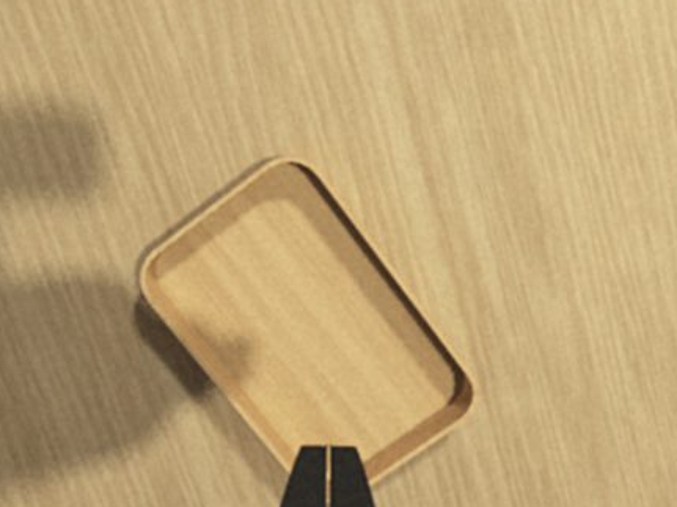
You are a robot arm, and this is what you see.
What movement along the gripper's own three axes takes its tips to point (x=525, y=124)? [centimeters]
8.9 centimetres to the right, then 9.3 centimetres up, then 13.2 centimetres forward.

How far apart are the fingertips and the tray at (x=308, y=322)? [centimeters]
12.9 centimetres.

What forward advance puts the fingertips level with point (x=545, y=386)? [centimeters]
13.6 centimetres.

